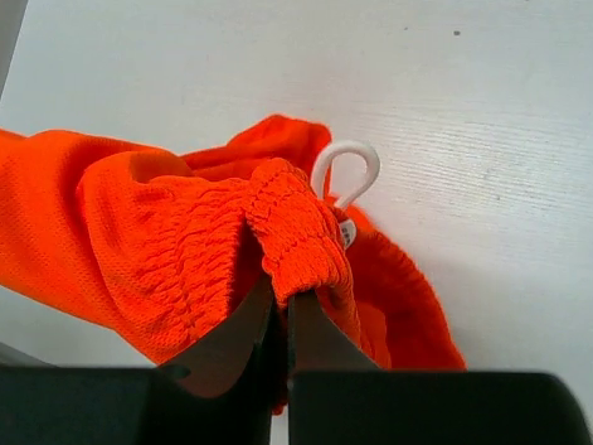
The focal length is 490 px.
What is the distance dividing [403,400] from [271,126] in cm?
54.3

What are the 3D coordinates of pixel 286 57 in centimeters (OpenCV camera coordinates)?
(-1.2, -19.4, 57.9)

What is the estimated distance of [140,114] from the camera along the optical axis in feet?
2.178

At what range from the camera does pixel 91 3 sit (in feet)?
2.423

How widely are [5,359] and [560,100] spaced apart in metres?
0.772

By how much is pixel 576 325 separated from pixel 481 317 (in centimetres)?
7.8

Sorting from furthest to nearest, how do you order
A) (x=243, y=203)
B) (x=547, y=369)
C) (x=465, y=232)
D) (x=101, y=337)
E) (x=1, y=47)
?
1. (x=1, y=47)
2. (x=101, y=337)
3. (x=465, y=232)
4. (x=547, y=369)
5. (x=243, y=203)

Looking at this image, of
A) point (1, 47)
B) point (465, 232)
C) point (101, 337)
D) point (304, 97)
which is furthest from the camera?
point (1, 47)

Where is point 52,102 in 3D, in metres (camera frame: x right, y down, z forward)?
(-0.367, -0.180, 0.742)

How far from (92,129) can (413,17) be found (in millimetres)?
458

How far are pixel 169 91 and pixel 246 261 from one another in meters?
0.544

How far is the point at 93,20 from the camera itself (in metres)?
0.730

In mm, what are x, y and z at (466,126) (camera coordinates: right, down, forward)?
(168, -94, 481)

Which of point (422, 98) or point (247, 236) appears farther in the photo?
point (422, 98)

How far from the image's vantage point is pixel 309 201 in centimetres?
14.3

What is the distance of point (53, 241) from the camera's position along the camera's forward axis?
0.197 m

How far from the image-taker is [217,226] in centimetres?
16.3

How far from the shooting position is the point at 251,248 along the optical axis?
0.521 feet

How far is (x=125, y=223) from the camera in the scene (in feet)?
0.597

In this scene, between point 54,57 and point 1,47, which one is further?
point 1,47

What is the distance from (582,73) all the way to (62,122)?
2.198 feet

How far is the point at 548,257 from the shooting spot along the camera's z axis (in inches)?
17.16

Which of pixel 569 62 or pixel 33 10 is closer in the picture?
pixel 569 62
